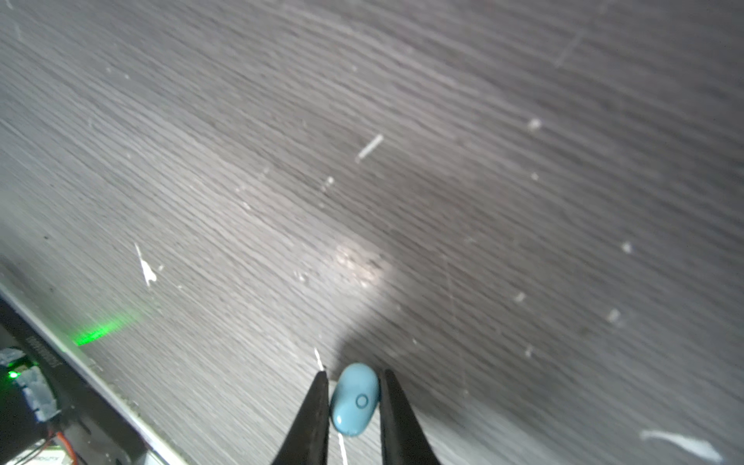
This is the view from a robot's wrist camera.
Width of the light blue earbud please. Reply in plain English. Answer: The width across the light blue earbud works out to 14 millimetres.
please estimate depth for the light blue earbud
Reply in plain English. Answer: The camera depth at the light blue earbud is 84 millimetres.
